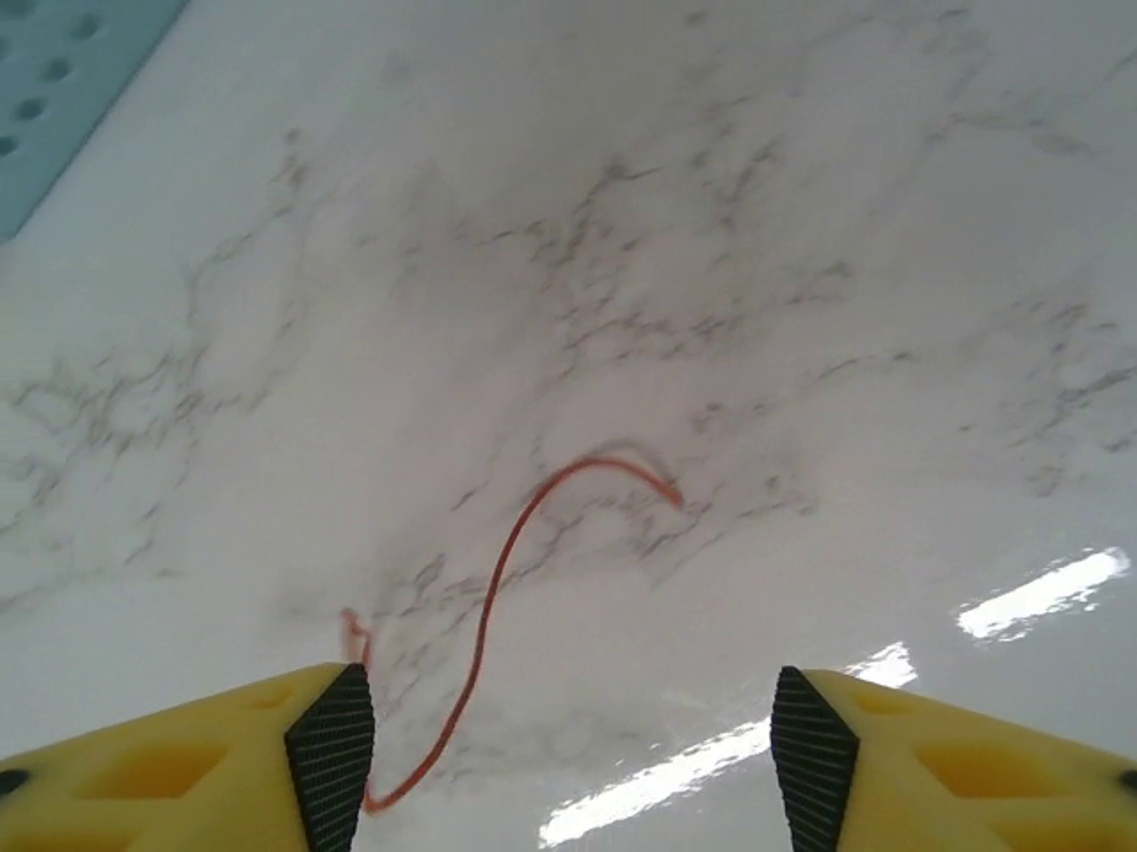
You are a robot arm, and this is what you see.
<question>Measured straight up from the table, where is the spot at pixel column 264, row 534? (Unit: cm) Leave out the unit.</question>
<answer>0.0</answer>
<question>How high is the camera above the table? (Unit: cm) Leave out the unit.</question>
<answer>16.6</answer>
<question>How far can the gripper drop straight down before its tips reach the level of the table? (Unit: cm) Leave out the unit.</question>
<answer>8.4</answer>
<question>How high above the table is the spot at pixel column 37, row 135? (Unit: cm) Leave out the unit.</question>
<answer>1.7</answer>
